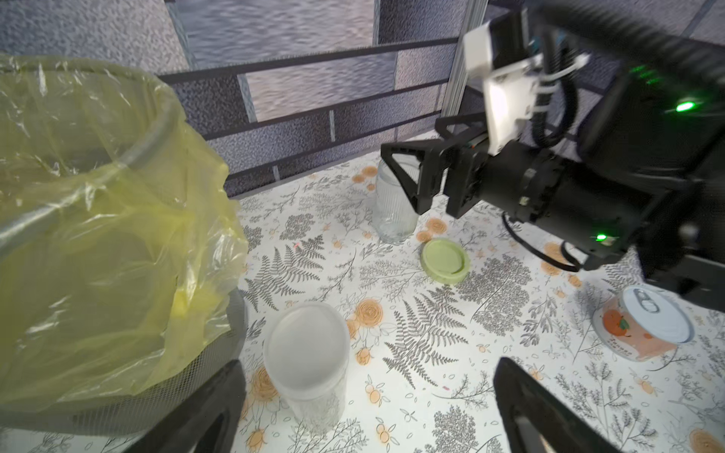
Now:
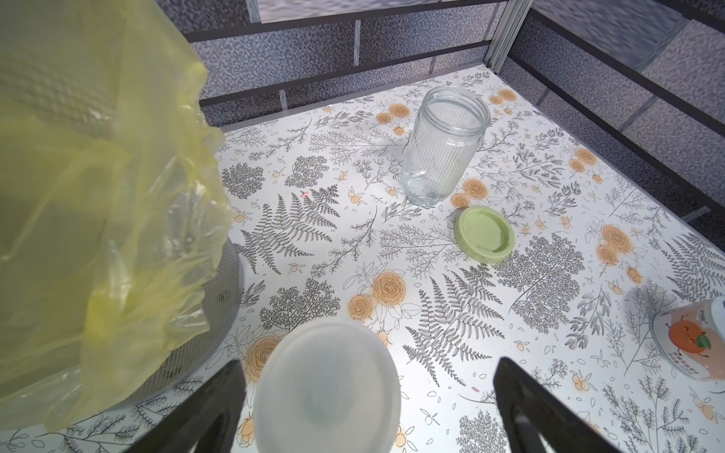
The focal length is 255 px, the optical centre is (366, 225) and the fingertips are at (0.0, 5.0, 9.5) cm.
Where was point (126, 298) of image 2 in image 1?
[193, 293]
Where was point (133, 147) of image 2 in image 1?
[197, 213]
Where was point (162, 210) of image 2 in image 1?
[211, 245]
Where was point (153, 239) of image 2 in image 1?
[207, 260]
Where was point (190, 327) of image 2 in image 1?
[218, 327]
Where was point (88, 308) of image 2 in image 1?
[174, 298]
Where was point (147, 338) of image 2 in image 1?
[196, 327]
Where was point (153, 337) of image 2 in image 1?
[199, 327]
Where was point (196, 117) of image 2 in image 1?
[225, 195]
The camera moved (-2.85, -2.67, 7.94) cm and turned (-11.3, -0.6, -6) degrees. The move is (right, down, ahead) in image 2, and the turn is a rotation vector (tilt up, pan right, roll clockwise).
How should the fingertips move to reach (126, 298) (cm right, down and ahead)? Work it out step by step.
Match in image 1: (193, 293)
Lens distortion: small
Corrected for the turn = (193, 293) rotated by (11.3, 0.6, 6) degrees = (198, 223)
Parallax in y = 223 - 298 = -75 px
Pixels from centre = 223 - 225 = -2 px
Depth = (focal length * move down - pixels from centre * move ahead) / parallax = (255 * (-2.67) - (-2) * 7.94) / (-75) = (-680.85 - (-15.88)) / (-75) = -664.97 / (-75) = 8.9 cm
Right of the camera = (x - centre x) * depth / focal length = (126 - 366) * 8.9 / 255 = -8.4 cm
Down from the camera = (y - centre y) * depth / focal length = (298 - 225) * 8.9 / 255 = 2.5 cm
Offset = (right, down, depth) - fingertips = (-8.4, 2.5, 8.9) - (0.0, 5.0, 9.5) = (-8.4, -2.5, -0.6) cm
If I closed now, would that point be between the fingertips? no
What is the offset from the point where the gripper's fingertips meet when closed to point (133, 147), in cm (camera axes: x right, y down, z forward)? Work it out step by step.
Match in image 1: (197, 213)
Lens distortion: small
Corrected for the turn = (197, 213) rotated by (11.3, 0.6, 6) degrees = (200, 144)
Parallax in x = 200 - 133 = 67 px
Pixels from centre = 200 - 366 = -166 px
Depth = (focal length * move right - pixels from centre * move ahead) / parallax = (255 * (-2.85) - (-166) * 7.94) / 67 = (-726.75 - (-1318.04)) / 67 = 591.29 / 67 = 8.8 cm
Right of the camera = (x - centre x) * depth / focal length = (133 - 366) * 8.8 / 255 = -8.0 cm
Down from the camera = (y - centre y) * depth / focal length = (147 - 225) * 8.8 / 255 = -2.7 cm
Offset = (right, down, depth) - fingertips = (-8.0, -2.7, 8.8) - (0.0, 5.0, 9.5) = (-8.0, -7.7, -0.7) cm
If I closed now, would that point be between the fingertips? no
